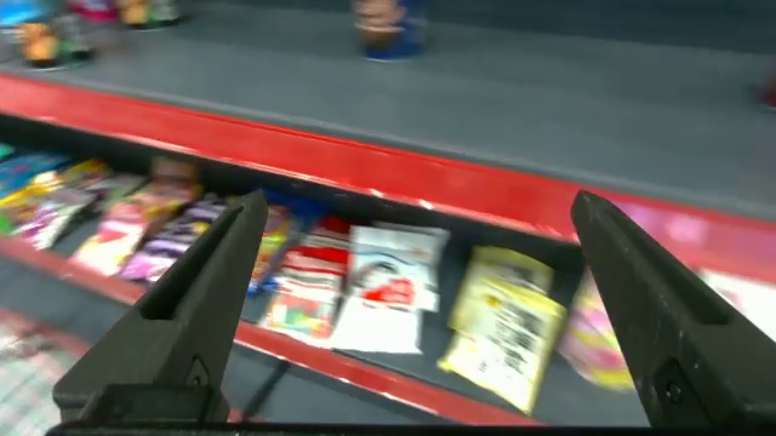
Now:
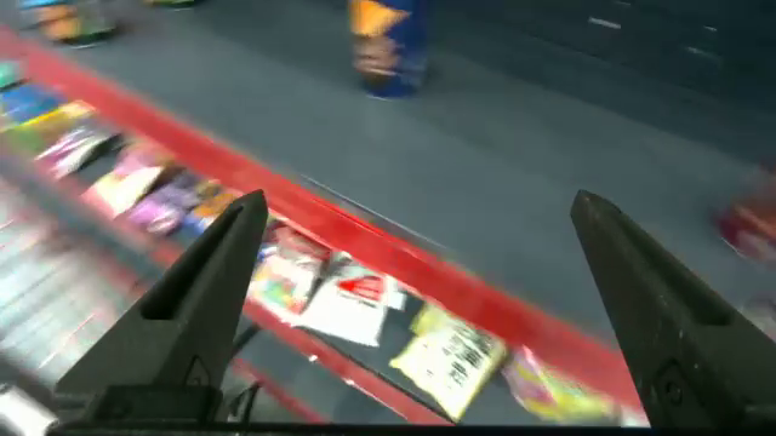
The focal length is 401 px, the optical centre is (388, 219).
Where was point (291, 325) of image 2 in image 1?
[318, 348]
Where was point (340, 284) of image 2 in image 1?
[364, 295]
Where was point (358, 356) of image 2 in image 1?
[397, 366]
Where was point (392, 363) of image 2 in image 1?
[440, 366]
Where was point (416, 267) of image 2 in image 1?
[483, 180]
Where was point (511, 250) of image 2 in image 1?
[575, 147]
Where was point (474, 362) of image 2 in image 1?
[528, 346]
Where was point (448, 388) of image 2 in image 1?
[507, 378]
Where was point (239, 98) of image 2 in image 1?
[242, 82]
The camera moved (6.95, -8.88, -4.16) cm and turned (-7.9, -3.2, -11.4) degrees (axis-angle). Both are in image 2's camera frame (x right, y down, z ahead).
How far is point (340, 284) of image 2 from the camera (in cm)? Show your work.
Match in image 1: (364, 295)
Lens distortion: small
Without the rotation = (364, 295) rotated by (7.9, 3.2, 11.4) degrees = (378, 235)
Disparity in y = 235 − 284 = -49 px
Pixels from centre = 235 − 219 = 16 px
Depth = (focal length × move down − pixels from centre × move ahead) / disparity = (401 × (-8.88) − 16 × (-4.16)) / (-49) = (-3560.88 − (-66.56)) / (-49) = -3494.32 / (-49) = 71.3 cm
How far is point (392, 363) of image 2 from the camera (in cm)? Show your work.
Match in image 1: (440, 366)
Lens distortion: small
Without the rotation = (440, 366) rotated by (7.9, 3.2, 11.4) degrees = (436, 316)
Disparity in y = 316 − 363 = -47 px
Pixels from centre = 316 − 219 = 97 px
Depth = (focal length × move down − pixels from centre × move ahead) / disparity = (401 × (-8.88) − 97 × (-4.16)) / (-47) = (-3560.88 − (-403.52)) / (-47) = -3157.36 / (-47) = 67.2 cm
